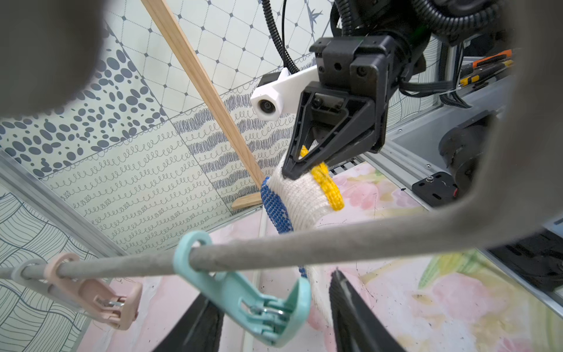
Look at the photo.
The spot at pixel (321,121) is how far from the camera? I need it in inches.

7in

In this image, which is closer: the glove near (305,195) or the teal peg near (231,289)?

the teal peg

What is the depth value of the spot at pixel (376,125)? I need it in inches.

6in

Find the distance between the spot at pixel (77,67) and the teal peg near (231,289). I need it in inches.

20in

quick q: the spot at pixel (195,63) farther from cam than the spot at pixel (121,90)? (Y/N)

N

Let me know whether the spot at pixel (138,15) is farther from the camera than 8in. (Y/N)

Y

